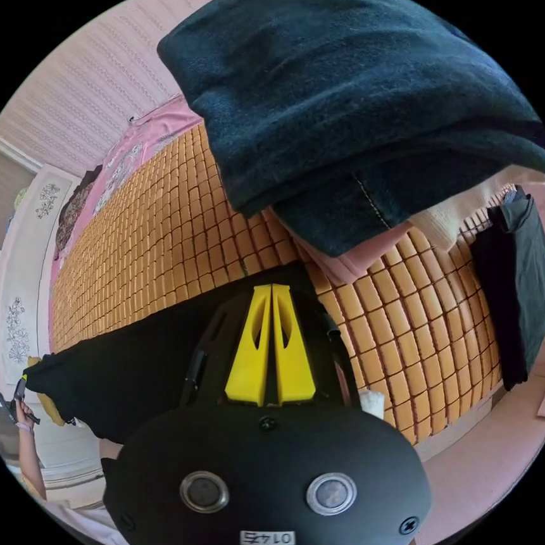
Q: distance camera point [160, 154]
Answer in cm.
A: It's 29.8 cm away.
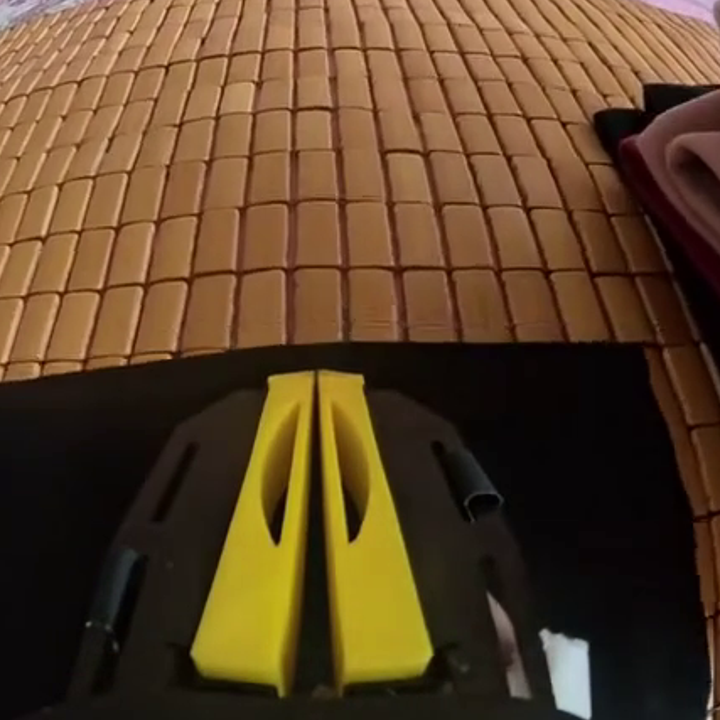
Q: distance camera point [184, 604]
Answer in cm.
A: It's 6.1 cm away.
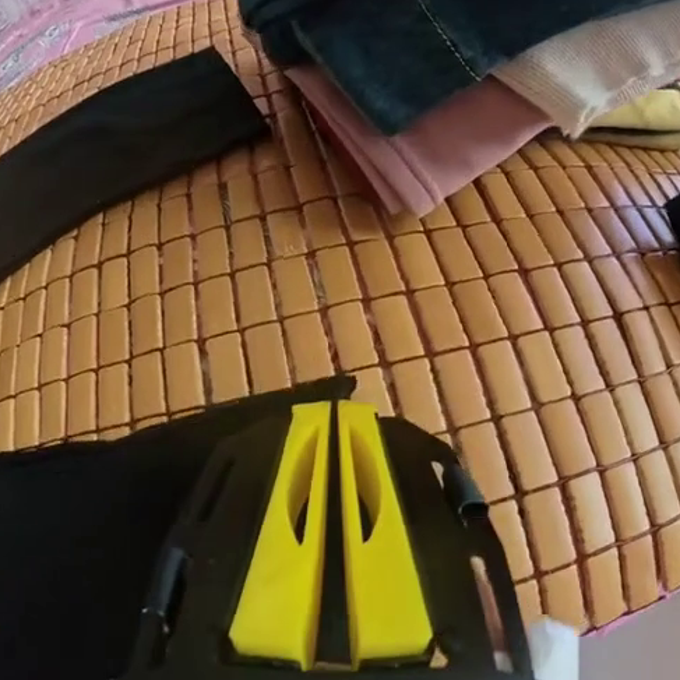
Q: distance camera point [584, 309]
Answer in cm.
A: It's 21.6 cm away.
